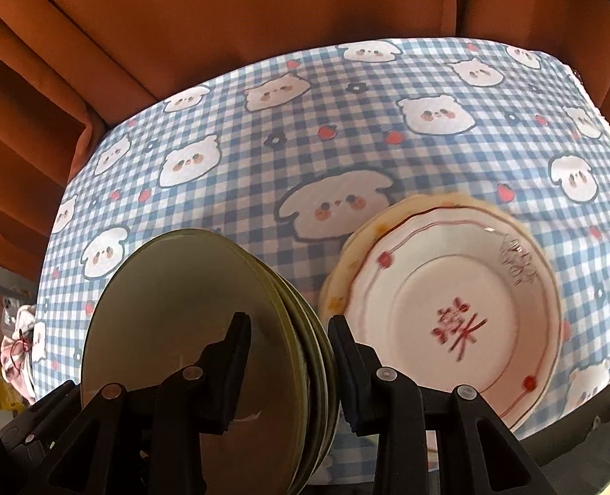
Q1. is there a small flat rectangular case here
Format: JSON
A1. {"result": false}

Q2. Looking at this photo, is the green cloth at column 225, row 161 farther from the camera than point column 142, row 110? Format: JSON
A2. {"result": null}

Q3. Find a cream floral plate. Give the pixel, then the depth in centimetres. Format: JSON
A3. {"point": [347, 260], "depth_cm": 20.2}

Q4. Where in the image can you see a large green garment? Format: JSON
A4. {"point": null}

